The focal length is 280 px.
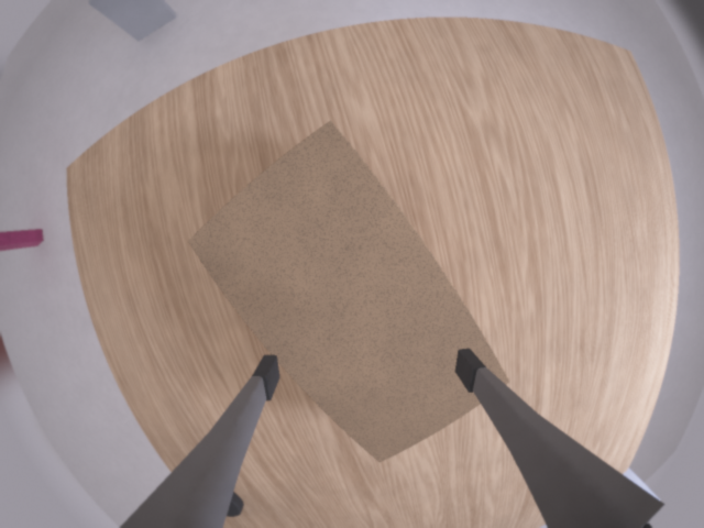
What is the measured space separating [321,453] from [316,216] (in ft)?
0.994

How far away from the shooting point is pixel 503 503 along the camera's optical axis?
1.045 ft

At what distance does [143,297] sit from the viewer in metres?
0.275

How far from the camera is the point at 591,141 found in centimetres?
24.0

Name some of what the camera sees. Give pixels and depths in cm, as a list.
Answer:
- box [345,295]: 18.3 cm

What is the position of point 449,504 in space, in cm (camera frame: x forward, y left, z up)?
(31.5, -16.2, -39.9)

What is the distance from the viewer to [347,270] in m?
0.181

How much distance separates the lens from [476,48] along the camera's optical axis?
0.231 m

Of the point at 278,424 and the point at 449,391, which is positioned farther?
the point at 278,424

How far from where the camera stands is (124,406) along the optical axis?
1219mm

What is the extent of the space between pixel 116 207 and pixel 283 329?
0.294 meters

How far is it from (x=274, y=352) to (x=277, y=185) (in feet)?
0.389

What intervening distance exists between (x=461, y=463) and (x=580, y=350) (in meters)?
0.231

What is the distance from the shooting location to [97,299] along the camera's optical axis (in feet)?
0.913

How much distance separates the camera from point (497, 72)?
0.234m

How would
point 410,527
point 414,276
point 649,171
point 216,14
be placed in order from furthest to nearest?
point 216,14, point 410,527, point 649,171, point 414,276

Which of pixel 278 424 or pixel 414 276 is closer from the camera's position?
pixel 414 276

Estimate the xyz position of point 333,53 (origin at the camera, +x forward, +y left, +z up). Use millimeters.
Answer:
(237, 20, 227)
